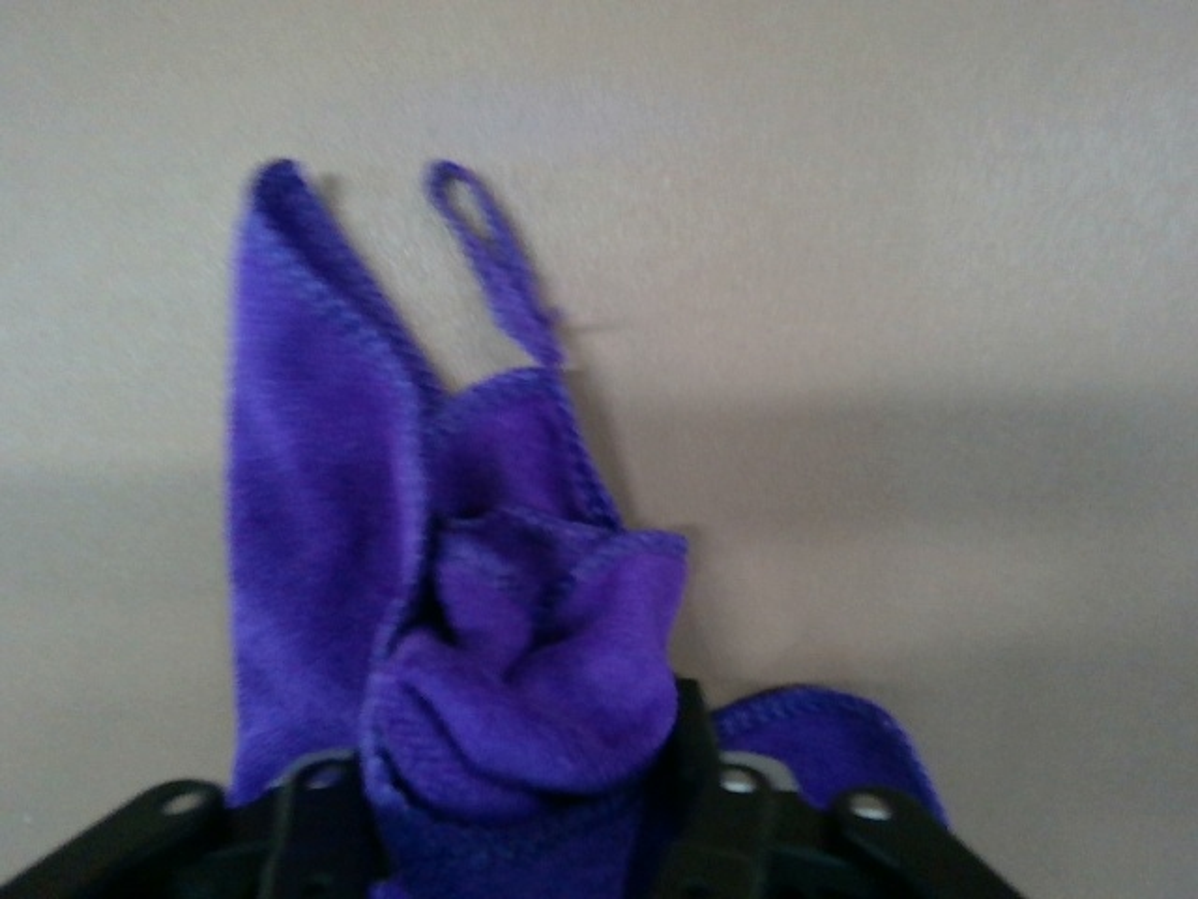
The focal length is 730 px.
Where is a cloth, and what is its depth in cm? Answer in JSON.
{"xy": [455, 613], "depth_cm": 12.2}
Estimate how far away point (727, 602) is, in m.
0.16
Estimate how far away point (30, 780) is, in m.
0.18
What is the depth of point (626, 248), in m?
0.15
